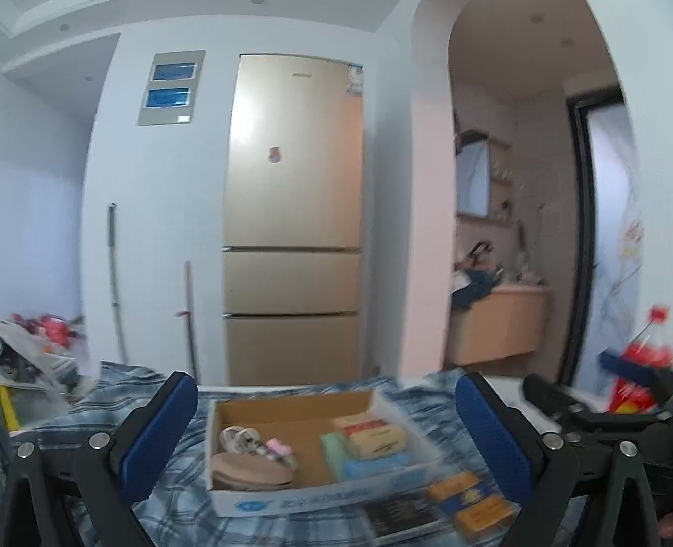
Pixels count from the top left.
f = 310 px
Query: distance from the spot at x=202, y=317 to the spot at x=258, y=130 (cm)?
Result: Approximately 101.9 centimetres.
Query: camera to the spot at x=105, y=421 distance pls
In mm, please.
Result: Approximately 279 millimetres.
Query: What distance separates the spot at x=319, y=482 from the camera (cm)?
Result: Approximately 28.3 centimetres.
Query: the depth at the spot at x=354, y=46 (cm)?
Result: Approximately 162.3 centimetres.
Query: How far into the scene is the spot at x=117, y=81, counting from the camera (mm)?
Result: Approximately 1248 millimetres.
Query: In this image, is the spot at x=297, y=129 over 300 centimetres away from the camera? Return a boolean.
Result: False
